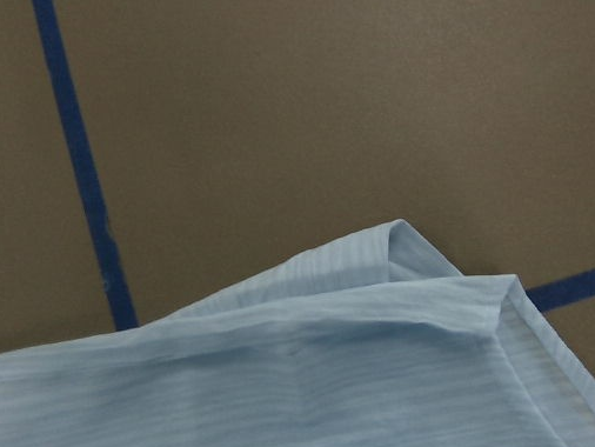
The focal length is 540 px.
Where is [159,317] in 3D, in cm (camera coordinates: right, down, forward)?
(-5.7, 3.9, 22.5)

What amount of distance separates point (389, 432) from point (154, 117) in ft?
0.54

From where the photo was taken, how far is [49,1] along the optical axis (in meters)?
0.26

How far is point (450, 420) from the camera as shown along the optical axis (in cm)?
19.9

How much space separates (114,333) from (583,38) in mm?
224

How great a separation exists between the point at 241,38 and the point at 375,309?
13.4 centimetres

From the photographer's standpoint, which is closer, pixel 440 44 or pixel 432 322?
pixel 432 322

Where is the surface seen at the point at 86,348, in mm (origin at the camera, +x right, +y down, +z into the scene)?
(-83, 49, 216)

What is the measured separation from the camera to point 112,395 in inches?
8.46

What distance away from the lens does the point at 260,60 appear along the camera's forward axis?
0.24 meters

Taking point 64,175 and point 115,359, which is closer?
point 115,359

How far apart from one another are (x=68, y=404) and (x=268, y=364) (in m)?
0.08

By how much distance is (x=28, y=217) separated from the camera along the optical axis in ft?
0.80

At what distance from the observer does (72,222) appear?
0.789ft

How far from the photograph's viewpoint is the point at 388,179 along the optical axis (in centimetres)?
22.2

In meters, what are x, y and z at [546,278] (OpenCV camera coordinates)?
(0.095, 0.021, 0.205)

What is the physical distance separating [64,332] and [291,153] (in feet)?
0.40

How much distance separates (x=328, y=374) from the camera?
8.23 inches

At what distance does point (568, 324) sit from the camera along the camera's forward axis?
0.658 ft

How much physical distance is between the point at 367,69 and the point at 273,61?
0.137 ft

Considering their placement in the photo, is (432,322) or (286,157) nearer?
(432,322)
